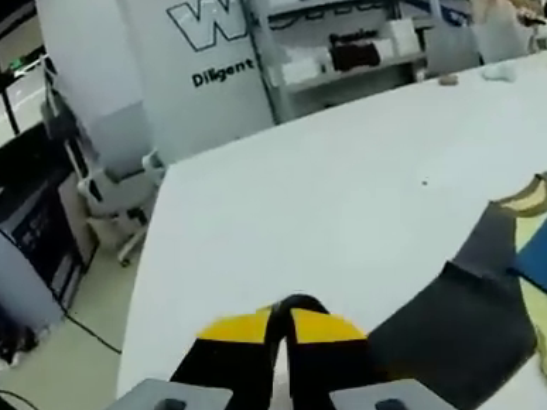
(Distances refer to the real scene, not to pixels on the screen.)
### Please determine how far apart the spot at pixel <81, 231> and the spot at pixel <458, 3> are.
~4.31 m

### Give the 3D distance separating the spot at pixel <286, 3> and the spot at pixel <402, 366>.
~2.09 m

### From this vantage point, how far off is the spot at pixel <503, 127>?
~0.50 m

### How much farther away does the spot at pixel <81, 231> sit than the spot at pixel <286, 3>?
~0.25 m

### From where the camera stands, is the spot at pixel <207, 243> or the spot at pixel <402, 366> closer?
the spot at pixel <402, 366>

